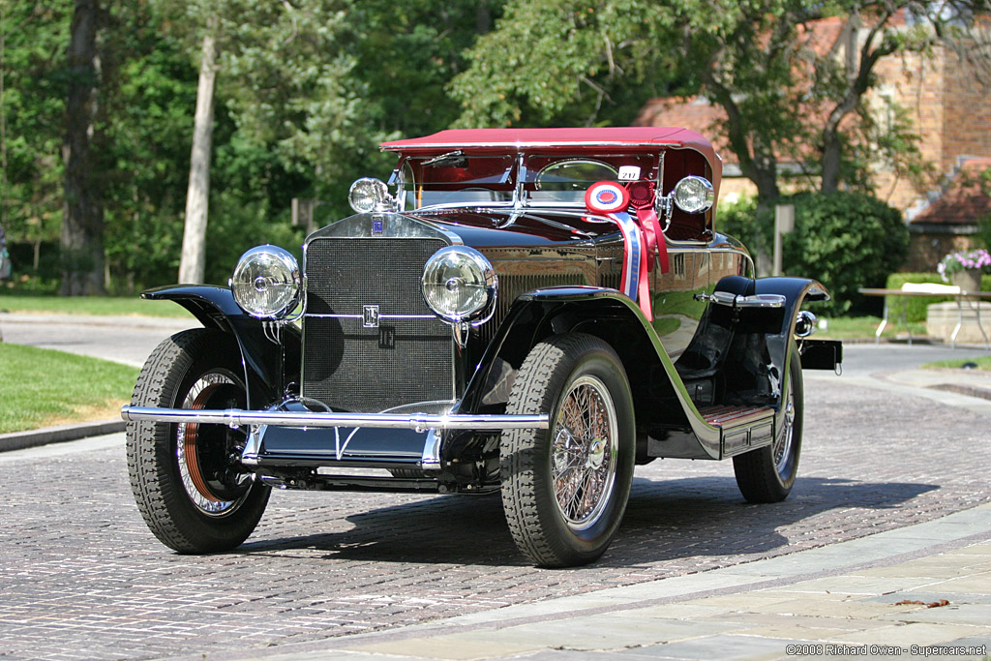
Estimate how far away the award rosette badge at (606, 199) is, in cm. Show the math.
Edge pixels: (584, 197), (629, 197)
Real size ≈ 25.0 cm
Size in pixels = 629 - 584 = 45 px
Focal length ≈ 1360 px
Depth = focal length * real size / size in pixels = 1360 * 25.0 / 45 = 755.6 cm
